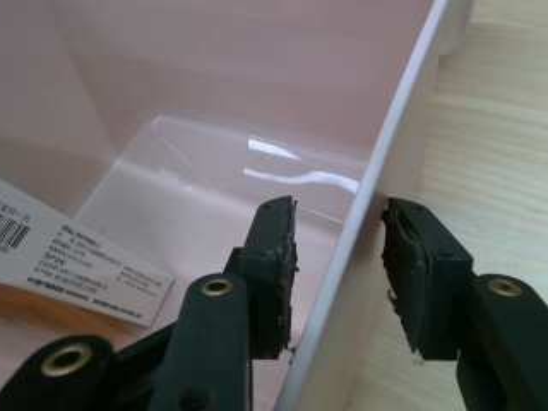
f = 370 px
Prompt: What distance is there between the spot at x=2, y=45 and the spot at x=434, y=166 (inches)? A rough figure will do. Tell me briefly.
Response: 9 inches or so.

Prompt: The spot at x=288, y=53 — depth (inches)? A rough figure will do. Tell me briefly.
Response: It's about 7 inches away.

Prompt: How big is the depth gap between the spot at x=434, y=166 and the spot at x=201, y=346 (inches)? A rough figure will do. Tell me briefly.
Response: 6 inches, approximately.

Prompt: depth from camera for the spot at x=2, y=45
Use inches. A rough figure will do. Tell me briefly.
Response: 8 inches.

